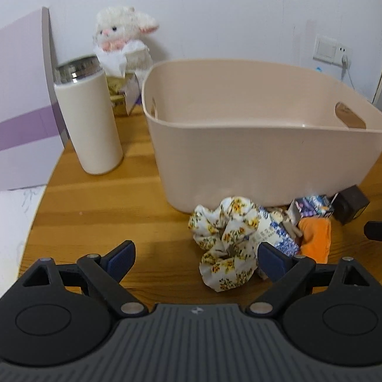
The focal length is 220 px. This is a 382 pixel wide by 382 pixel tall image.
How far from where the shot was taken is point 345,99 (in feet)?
0.846

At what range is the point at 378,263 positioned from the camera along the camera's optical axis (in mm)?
180

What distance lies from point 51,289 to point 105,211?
0.625ft

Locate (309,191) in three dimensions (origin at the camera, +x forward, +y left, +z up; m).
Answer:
(0.218, -0.131, -0.001)

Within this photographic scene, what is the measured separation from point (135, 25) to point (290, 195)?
47.0 cm

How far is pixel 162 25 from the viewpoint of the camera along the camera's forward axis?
454 millimetres

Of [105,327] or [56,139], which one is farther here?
[56,139]

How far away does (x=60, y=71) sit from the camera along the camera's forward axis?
18.3cm

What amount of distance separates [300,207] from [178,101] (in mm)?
232

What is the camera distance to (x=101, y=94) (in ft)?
0.716

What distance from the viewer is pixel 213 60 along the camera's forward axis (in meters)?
0.282

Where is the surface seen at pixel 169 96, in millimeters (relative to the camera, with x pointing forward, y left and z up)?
(305, 33, 141)

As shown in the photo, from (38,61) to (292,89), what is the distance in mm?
597

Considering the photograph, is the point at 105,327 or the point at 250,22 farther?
the point at 250,22

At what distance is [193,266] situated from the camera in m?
0.199

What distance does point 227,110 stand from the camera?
342 millimetres

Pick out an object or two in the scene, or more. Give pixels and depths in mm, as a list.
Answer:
- tissue box (120, 97): 370 mm
- floral fabric scrunchie (226, 238): 179 mm
- blue-and-white packet (278, 235): 194 mm
- dark cube box (351, 203): 206 mm
- beige plastic bin (256, 153): 166 mm
- plush lamb (121, 38): 381 mm

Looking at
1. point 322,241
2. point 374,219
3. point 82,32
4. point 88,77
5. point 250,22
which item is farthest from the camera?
point 250,22
